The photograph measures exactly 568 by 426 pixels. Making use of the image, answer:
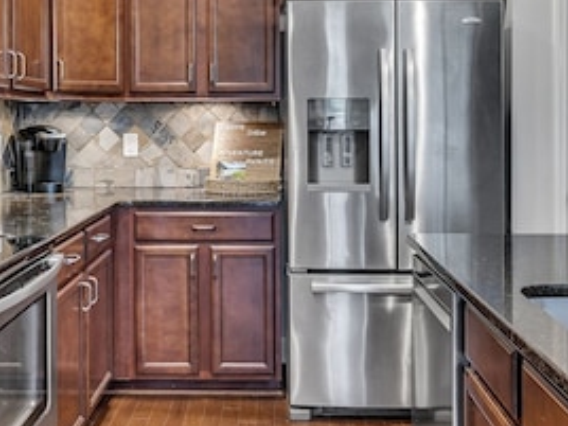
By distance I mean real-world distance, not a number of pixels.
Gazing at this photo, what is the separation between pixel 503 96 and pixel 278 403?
1.68 meters

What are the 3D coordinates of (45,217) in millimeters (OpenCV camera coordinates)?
(-879, 15, 3047)

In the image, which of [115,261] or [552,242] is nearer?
[552,242]

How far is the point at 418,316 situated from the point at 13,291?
3.88 feet

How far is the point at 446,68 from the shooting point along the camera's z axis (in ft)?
11.5

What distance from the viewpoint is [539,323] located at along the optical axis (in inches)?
60.5

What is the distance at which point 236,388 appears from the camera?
12.9 feet

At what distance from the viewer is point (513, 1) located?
11.8 ft

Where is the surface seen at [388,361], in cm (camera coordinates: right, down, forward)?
(44, 62, 365)

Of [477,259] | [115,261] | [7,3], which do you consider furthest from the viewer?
[115,261]

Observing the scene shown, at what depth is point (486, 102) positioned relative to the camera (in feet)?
11.6

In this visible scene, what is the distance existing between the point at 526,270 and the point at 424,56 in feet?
5.51

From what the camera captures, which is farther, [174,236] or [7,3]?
[174,236]

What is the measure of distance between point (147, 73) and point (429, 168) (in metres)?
1.46

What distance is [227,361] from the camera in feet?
12.7

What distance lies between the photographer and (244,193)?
156 inches

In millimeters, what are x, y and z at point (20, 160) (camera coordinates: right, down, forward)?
(-1300, -261, 4044)

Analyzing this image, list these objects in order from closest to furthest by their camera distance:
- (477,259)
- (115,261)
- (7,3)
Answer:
1. (477,259)
2. (7,3)
3. (115,261)

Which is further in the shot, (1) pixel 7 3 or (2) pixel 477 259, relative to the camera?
(1) pixel 7 3

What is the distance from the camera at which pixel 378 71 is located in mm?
3523

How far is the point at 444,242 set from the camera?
246cm

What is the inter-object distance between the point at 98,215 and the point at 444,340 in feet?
5.27

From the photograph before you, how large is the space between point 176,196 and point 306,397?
1110mm
